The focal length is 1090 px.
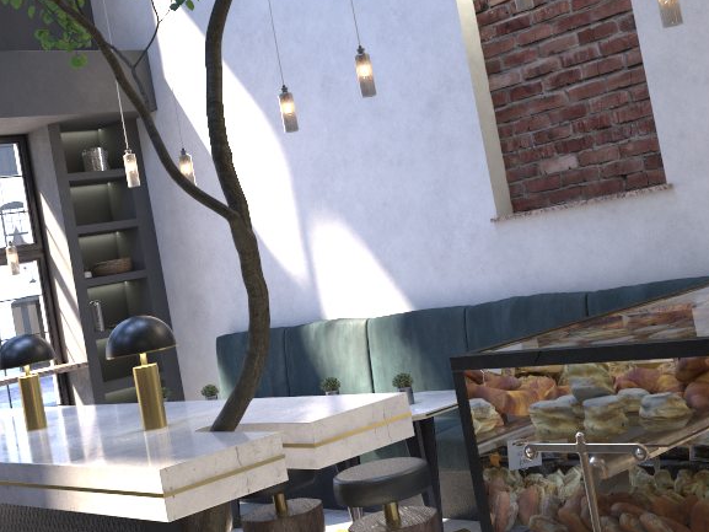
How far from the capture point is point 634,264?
18.6 ft

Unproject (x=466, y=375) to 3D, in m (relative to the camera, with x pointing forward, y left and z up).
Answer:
(2.24, -0.23, -0.22)

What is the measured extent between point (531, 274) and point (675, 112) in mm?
1304

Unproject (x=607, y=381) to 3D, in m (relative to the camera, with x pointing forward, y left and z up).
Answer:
(1.98, -0.46, -0.21)

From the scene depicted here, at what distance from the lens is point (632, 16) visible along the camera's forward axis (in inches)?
221

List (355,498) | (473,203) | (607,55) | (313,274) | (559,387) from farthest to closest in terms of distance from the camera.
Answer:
(313,274), (473,203), (607,55), (355,498), (559,387)

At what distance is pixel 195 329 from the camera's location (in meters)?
8.85

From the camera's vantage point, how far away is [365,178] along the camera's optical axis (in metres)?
7.11

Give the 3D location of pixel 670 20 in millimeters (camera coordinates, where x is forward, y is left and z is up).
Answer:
(4220, -1243, 967)

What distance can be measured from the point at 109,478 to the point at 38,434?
1.39 m

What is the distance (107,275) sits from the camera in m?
8.94

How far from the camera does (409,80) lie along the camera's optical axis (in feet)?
21.9

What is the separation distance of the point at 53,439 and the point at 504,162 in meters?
3.20

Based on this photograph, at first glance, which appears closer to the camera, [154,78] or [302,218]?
[302,218]

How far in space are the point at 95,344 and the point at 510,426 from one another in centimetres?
688

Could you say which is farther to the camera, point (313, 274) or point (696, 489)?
point (313, 274)

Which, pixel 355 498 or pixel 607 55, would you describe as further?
pixel 607 55

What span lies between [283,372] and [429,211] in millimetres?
1781

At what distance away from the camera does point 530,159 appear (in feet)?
20.5

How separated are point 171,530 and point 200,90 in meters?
4.82

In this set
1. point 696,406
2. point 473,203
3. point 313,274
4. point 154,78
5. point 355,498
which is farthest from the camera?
point 154,78

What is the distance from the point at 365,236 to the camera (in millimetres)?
7188

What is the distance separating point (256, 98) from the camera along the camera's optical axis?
25.8 feet
